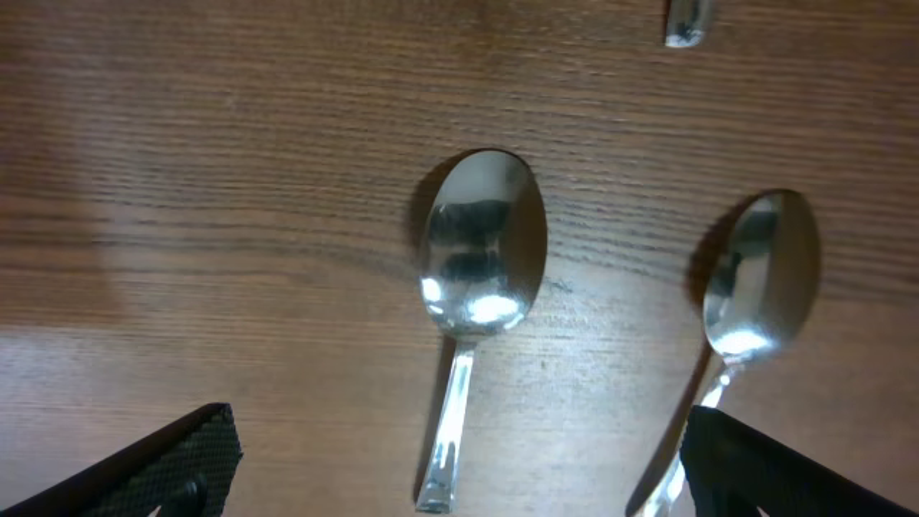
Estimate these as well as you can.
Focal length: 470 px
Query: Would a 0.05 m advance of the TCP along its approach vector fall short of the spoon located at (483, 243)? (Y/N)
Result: Y
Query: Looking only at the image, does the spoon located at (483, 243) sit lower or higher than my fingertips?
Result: Higher
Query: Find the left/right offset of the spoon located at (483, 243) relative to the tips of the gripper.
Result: Right by 0.009 m
